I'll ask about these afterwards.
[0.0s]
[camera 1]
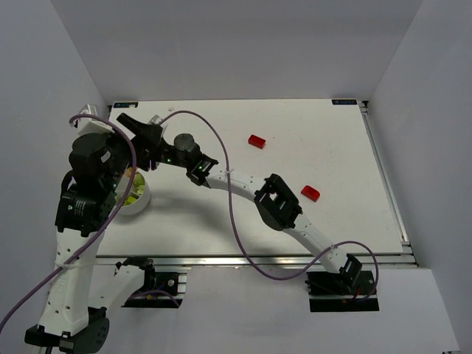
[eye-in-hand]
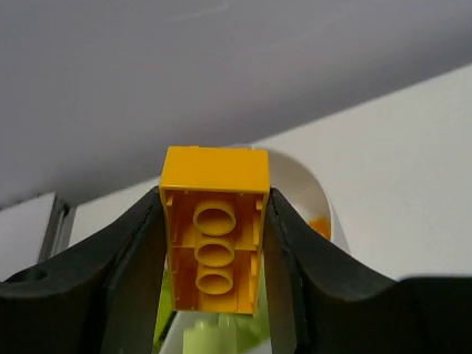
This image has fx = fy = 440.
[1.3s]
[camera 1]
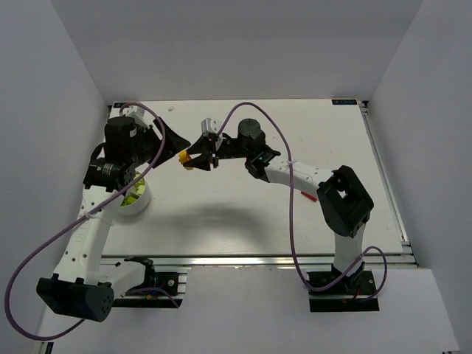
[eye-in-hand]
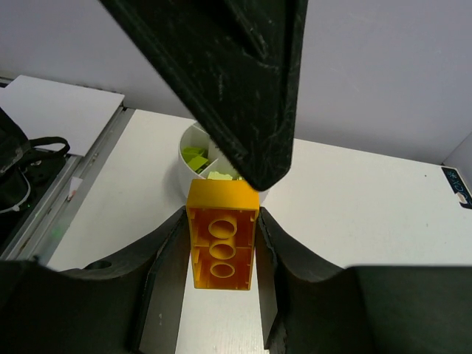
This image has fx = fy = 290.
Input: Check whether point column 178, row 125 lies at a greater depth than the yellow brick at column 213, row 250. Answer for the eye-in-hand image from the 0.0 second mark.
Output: Yes.
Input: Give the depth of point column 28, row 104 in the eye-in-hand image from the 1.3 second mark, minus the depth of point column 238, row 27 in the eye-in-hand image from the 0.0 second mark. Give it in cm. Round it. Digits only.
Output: 16
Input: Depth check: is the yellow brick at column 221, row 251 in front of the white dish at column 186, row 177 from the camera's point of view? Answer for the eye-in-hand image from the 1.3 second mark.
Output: Yes.
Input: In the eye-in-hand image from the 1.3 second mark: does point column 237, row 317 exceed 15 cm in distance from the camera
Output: Yes.
